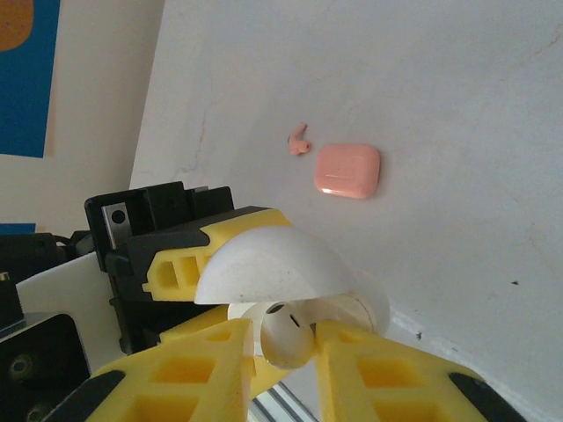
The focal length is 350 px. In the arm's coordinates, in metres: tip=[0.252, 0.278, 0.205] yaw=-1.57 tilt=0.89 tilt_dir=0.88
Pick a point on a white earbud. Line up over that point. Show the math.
White earbud: at (286, 336)
Going straight down, the gripper lands at: (284, 334)
Gap right in the image: about 0.005 m
Gap up in the image: about 0.002 m
Image right, in the arm's axes = (cos(yaw), sin(yaw)) = (cos(-1.57), sin(-1.57)) = (0.001, -1.000)
Image up, in the arm's axes = (-sin(yaw), cos(yaw)) = (1.000, 0.001)
Move = gap right * image right + gap up * image up = 0.005 * (0.001, -1.000) + 0.002 * (1.000, 0.001) = (0.002, -0.005) m
Goal = tip + move = (0.252, 0.278) + (0.002, -0.005) = (0.254, 0.273) m
Length of the move = sqrt(0.002^2 + (-0.005)^2) = 0.005 m
Lined up before moving (within 0.02 m)? 0.005 < 0.02, so yes
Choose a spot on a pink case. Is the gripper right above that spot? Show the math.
Pink case: at (347, 170)
Going straight down, the gripper lands at: (284, 334)
Gap right in the image: about -0.092 m (measured parallel to the ground, though from here the point appears right of the landing spot)
Gap up in the image: about 0.077 m
Image right, in the arm's axes = (cos(yaw), sin(yaw)) = (cos(-1.57), sin(-1.57)) = (0.001, -1.000)
Image up, in the arm's axes = (-sin(yaw), cos(yaw)) = (1.000, 0.001)
Move = gap right * image right + gap up * image up = -0.092 * (0.001, -1.000) + 0.077 * (1.000, 0.001) = (0.077, 0.092) m
Goal = tip + move = (0.252, 0.278) + (0.077, 0.092) = (0.329, 0.370) m
Length of the move = sqrt(0.077^2 + 0.092^2) = 0.120 m
Lined up (within 0.02 m)? 0.120 >= 0.02, so no
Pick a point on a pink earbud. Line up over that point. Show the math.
Pink earbud: at (300, 141)
Going straight down, the gripper lands at: (284, 334)
Gap right in the image: about -0.152 m (measured parallel to the ground, though from here the point appears right of the landing spot)
Gap up in the image: about 0.114 m
Image right, in the arm's axes = (cos(yaw), sin(yaw)) = (cos(-1.57), sin(-1.57)) = (0.001, -1.000)
Image up, in the arm's axes = (-sin(yaw), cos(yaw)) = (1.000, 0.001)
Move = gap right * image right + gap up * image up = -0.152 * (0.001, -1.000) + 0.114 * (1.000, 0.001) = (0.114, 0.152) m
Goal = tip + move = (0.252, 0.278) + (0.114, 0.152) = (0.366, 0.430) m
Length of the move = sqrt(0.114^2 + 0.152^2) = 0.190 m
Lined up before moving (within 0.02 m)? 0.190 >= 0.02, so no
